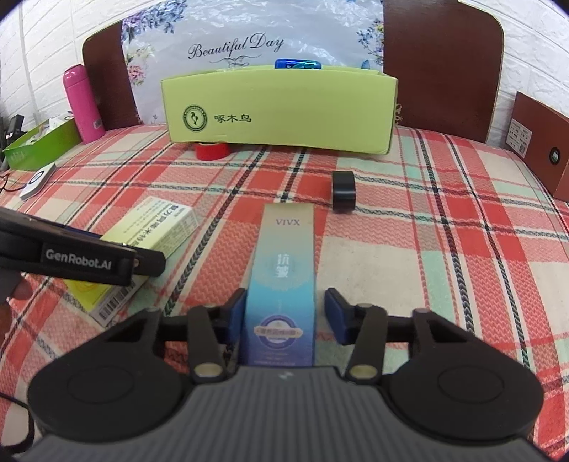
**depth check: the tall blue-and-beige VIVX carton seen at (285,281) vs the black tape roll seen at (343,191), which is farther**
black tape roll

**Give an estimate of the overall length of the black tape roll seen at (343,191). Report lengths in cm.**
3.6

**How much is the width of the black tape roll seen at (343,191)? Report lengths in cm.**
2.0

